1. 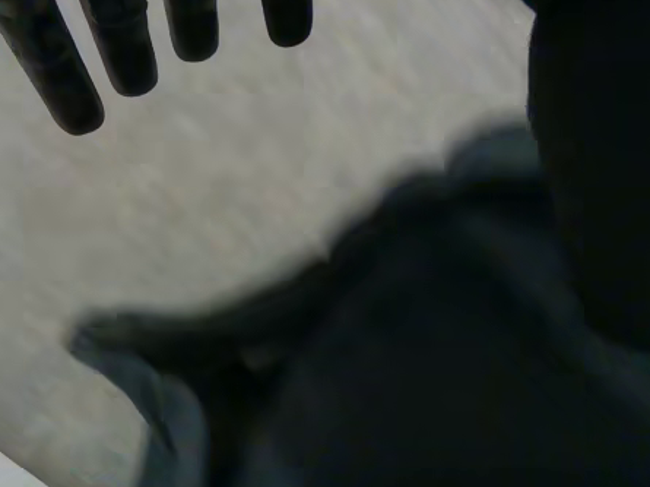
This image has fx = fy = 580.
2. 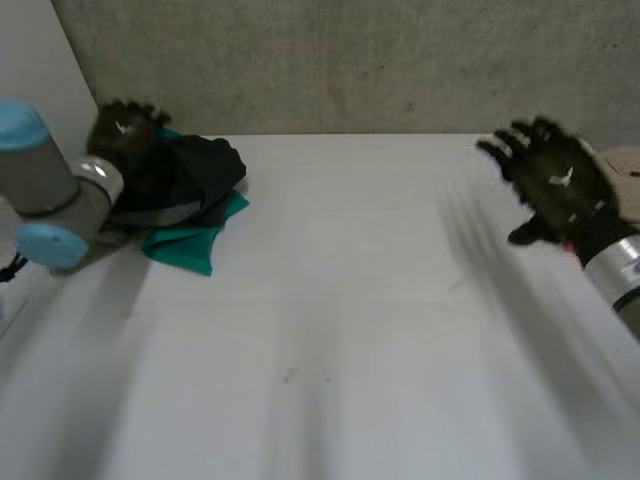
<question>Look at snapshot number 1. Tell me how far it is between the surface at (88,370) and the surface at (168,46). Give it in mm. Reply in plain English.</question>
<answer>Estimated: 276 mm.</answer>
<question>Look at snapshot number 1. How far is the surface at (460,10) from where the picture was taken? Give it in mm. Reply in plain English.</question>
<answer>About 529 mm from the camera.</answer>
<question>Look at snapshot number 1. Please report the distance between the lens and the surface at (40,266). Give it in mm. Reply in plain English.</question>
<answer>Depth: 454 mm.</answer>
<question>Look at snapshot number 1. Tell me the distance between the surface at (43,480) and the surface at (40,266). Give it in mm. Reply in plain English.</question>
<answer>Around 182 mm.</answer>
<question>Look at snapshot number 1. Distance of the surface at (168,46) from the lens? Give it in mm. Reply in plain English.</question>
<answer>It's about 462 mm away.</answer>
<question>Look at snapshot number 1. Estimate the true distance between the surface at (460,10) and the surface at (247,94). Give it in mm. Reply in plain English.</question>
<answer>211 mm</answer>
